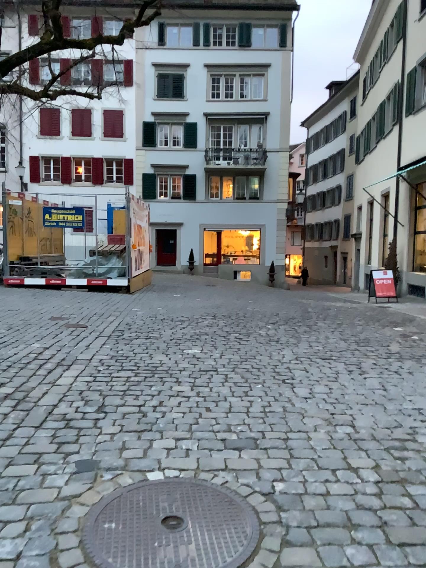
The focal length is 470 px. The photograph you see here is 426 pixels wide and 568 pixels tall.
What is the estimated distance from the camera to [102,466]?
255 cm

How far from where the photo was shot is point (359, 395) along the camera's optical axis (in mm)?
3939

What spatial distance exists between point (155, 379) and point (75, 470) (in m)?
1.75

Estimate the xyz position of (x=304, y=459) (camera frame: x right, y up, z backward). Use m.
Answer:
(0.53, -1.04, -2.70)

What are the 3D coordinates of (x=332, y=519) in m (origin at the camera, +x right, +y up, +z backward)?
(0.54, -1.08, -2.11)

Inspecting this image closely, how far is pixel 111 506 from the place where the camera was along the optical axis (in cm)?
217

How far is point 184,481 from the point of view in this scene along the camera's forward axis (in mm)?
2400

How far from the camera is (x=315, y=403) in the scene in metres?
3.69

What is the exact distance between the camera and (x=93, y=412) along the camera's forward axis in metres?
3.36

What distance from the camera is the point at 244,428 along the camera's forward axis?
3.14 meters

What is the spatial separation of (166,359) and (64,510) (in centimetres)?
282

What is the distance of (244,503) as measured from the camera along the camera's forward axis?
2205 mm

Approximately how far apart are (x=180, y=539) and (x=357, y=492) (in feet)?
3.12

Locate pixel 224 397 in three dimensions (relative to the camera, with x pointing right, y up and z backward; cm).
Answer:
(10, -97, -381)

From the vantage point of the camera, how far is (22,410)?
3.37 m

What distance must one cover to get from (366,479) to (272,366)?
7.68 feet
